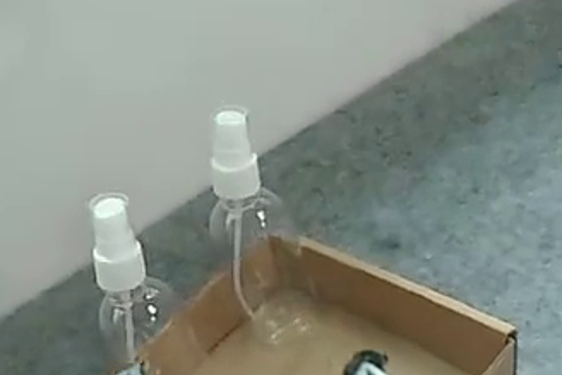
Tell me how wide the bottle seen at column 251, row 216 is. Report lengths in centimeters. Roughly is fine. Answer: 4 cm
